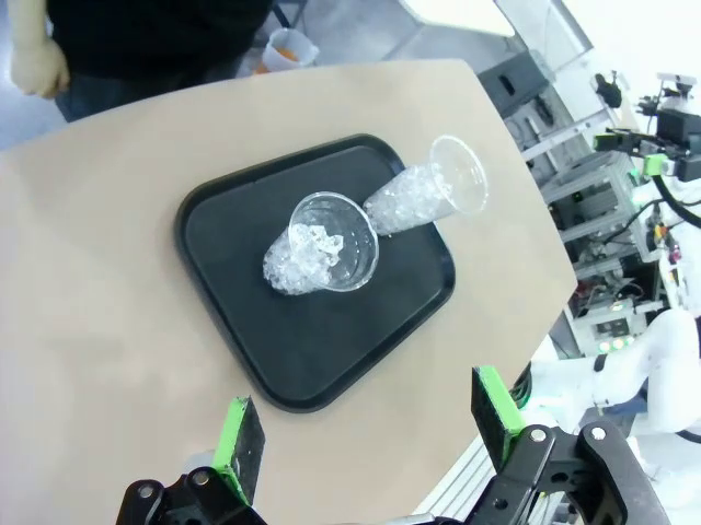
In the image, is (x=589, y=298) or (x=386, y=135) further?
(x=589, y=298)

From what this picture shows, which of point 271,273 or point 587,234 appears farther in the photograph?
point 587,234

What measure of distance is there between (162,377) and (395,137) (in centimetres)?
46.9

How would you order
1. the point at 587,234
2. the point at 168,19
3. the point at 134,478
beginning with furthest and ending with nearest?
the point at 587,234, the point at 168,19, the point at 134,478

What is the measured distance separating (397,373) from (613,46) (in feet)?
11.98

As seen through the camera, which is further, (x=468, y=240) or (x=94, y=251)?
(x=468, y=240)

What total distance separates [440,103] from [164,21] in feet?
1.65

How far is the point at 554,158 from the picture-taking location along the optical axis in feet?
10.19

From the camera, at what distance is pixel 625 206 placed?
186.1 centimetres

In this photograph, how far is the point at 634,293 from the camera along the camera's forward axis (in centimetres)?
222.3

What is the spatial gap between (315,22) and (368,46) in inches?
13.38

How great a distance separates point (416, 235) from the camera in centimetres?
55.6

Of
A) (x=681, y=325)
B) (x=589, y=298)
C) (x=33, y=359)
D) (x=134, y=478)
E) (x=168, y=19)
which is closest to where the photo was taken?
(x=33, y=359)

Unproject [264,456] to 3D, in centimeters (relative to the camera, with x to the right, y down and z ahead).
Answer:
(-9.9, 17.9, 37.5)

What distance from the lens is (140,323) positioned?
333 mm

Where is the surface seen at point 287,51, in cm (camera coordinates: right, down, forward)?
(-29.8, -95.7, 141.5)

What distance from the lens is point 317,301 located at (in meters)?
0.45

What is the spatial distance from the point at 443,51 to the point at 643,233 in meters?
1.78

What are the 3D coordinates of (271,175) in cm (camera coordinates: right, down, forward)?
(-10.4, -12.7, 44.2)

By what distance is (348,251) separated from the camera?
0.39m

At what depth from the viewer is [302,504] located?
385 millimetres

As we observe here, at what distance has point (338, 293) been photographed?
0.46 m

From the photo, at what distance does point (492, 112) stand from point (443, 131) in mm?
226
